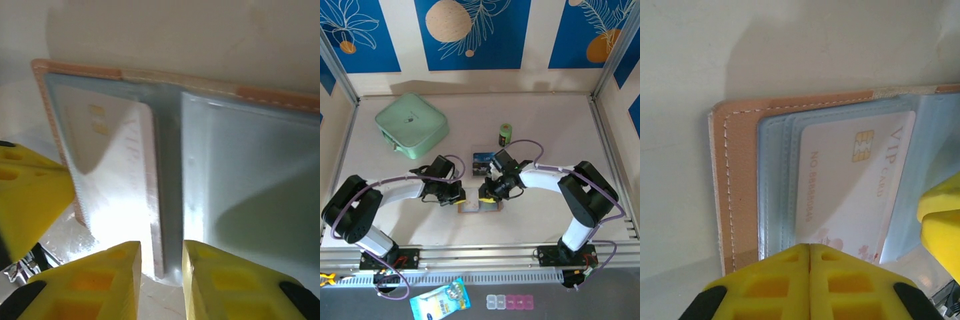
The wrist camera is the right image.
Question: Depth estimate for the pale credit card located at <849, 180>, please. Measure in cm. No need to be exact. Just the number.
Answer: 10

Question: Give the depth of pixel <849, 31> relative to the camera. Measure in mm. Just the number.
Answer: 83

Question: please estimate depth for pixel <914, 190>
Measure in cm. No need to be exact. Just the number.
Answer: 13

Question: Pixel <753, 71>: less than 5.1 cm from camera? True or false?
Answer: false

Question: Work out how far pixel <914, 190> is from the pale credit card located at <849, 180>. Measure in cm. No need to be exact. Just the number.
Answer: 5

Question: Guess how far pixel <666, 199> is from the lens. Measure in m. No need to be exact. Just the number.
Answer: 0.07

